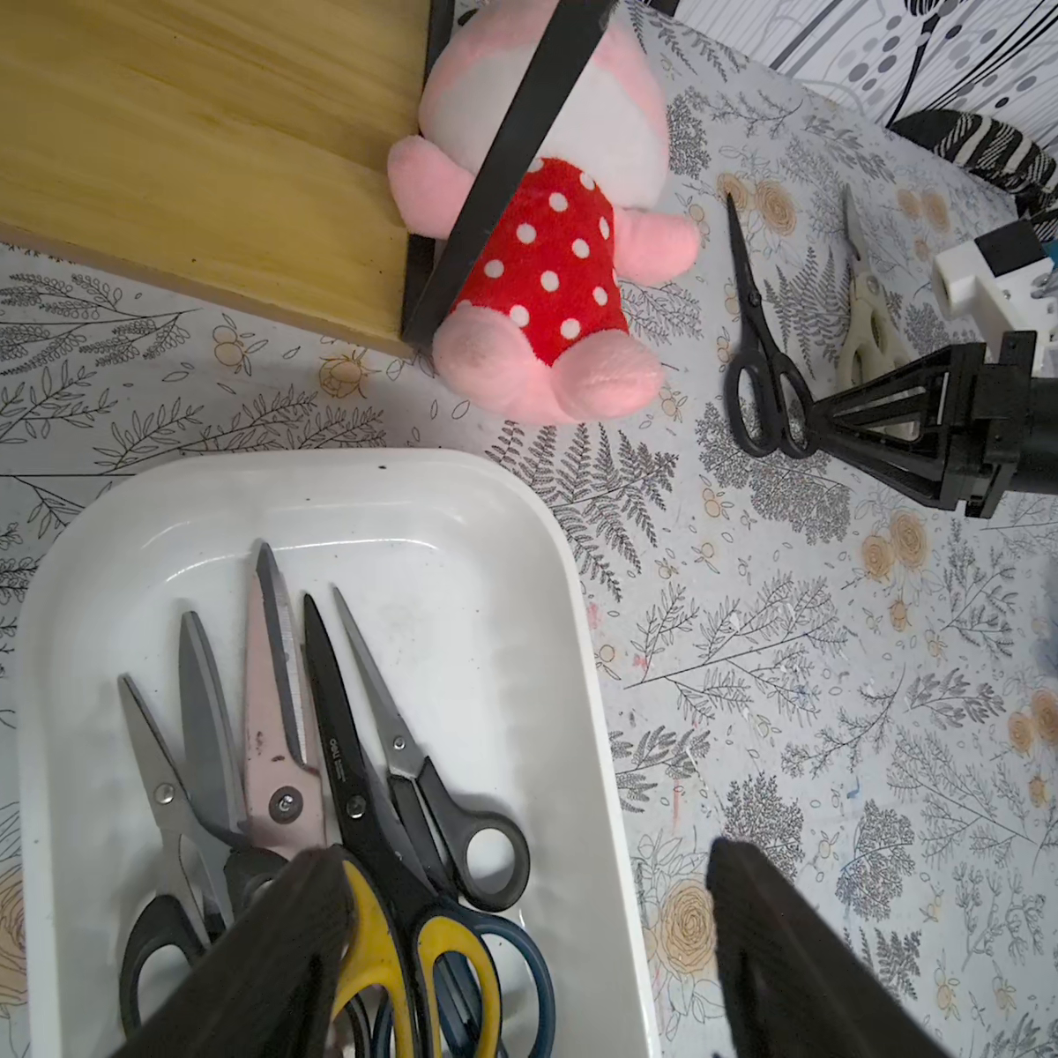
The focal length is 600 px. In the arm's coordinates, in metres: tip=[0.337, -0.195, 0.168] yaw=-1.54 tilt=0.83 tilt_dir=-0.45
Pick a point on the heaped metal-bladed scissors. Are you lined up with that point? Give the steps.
Heaped metal-bladed scissors: pixel (301, 761)
Spot straight below the gripper: (342, 767)
Gap right in the image ≈ -0.014 m
Gap up in the image ≈ 0.001 m
Image right, in the arm's axes = (cos(yaw), sin(yaw)) = (cos(-1.54), sin(-1.54)) = (0.031, -1.000)
Image up, in the arm's axes = (-sin(yaw), cos(yaw)) = (1.000, 0.031)
Move = gap right * image right + gap up * image up = -0.014 * (0.031, -1.000) + 0.001 * (1.000, 0.031) = (0.001, 0.014) m
New position = tip + move = (0.337, -0.195) + (0.001, 0.014) = (0.338, -0.181) m
Distance to move = sqrt(0.001^2 + 0.014^2) = 0.014 m
Lined up (within 0.02 m)? 0.014 < 0.02, so yes
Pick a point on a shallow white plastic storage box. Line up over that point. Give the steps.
Shallow white plastic storage box: pixel (575, 642)
Spot straight below the gripper: (342, 767)
Gap right in the image ≈ 0.071 m
Gap up in the image ≈ 0.042 m
Image right, in the arm's axes = (cos(yaw), sin(yaw)) = (cos(-1.54), sin(-1.54)) = (0.031, -1.000)
Image up, in the arm's axes = (-sin(yaw), cos(yaw)) = (1.000, 0.031)
Move = gap right * image right + gap up * image up = 0.071 * (0.031, -1.000) + 0.042 * (1.000, 0.031) = (0.044, -0.070) m
New position = tip + move = (0.337, -0.195) + (0.044, -0.070) = (0.381, -0.265) m
Distance to move = sqrt(0.044^2 + (-0.070)^2) = 0.083 m
Lined up before moving (within 0.02 m)? 0.083 >= 0.02, so no
